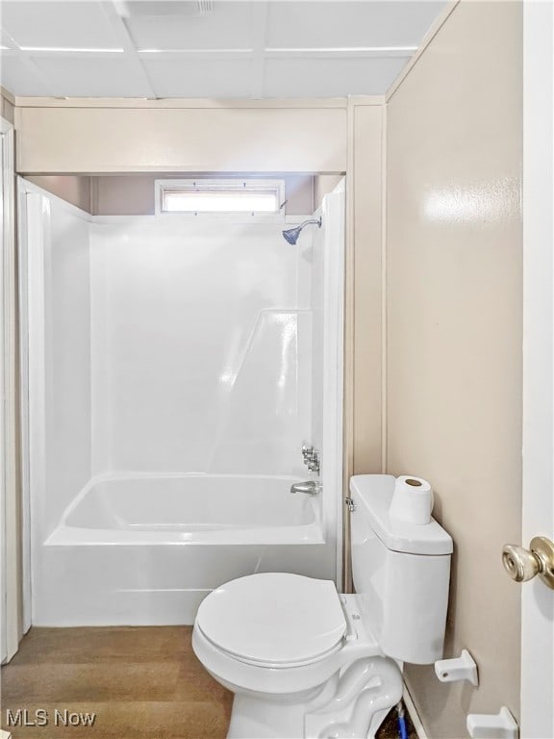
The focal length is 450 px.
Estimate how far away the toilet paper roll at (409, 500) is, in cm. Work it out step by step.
Edges: (411, 476), (411, 524)
True size ~ 13.5 cm
Size in the image = 524 - 476 = 48 px
Depth = focal length * true size / size in the image = 450 * 13.5 / 48 = 126.6 cm
